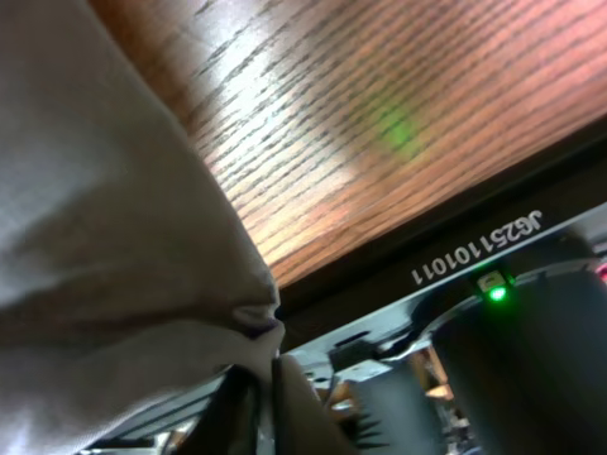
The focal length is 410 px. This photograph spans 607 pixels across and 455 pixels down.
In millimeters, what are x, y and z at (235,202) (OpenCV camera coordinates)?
(-21, -8, 128)

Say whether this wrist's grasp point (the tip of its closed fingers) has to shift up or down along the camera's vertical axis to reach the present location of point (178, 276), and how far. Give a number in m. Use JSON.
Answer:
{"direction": "up", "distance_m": 0.020}

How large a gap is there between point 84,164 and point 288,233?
7.5cm

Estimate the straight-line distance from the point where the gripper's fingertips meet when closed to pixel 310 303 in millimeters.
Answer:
76

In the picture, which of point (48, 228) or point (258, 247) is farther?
point (258, 247)

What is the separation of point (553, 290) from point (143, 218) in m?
0.13

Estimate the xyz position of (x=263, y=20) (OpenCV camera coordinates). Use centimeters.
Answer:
(-0.8, -4.3, 8.4)

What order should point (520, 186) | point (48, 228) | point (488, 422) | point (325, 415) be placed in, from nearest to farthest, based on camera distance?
point (325, 415) < point (48, 228) < point (488, 422) < point (520, 186)

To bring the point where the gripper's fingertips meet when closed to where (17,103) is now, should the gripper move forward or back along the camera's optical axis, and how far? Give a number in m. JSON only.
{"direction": "back", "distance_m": 0.017}

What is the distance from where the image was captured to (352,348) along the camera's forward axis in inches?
6.80

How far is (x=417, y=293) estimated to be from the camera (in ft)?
0.45

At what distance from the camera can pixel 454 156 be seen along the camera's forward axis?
5.52 inches

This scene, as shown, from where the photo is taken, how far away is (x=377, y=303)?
14.4cm

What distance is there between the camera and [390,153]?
0.13 meters

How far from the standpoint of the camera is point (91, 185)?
9.6 cm

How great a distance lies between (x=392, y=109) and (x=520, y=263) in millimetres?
69

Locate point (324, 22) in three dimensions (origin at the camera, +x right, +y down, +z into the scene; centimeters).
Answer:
(0.4, -4.4, 8.9)

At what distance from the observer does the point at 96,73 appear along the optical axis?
0.256 feet

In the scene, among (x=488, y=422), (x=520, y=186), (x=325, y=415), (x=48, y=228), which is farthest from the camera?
(x=520, y=186)

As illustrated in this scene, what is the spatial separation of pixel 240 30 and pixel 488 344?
109 mm

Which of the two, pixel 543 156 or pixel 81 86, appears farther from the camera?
pixel 543 156

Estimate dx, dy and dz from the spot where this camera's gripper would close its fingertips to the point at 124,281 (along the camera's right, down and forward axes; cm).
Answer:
(-4.3, -1.9, 2.1)

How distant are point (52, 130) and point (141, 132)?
1.9 centimetres

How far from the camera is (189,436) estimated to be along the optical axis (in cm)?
5.7

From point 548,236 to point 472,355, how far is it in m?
0.05

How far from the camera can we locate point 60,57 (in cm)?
7.4

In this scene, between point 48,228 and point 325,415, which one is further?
point 48,228
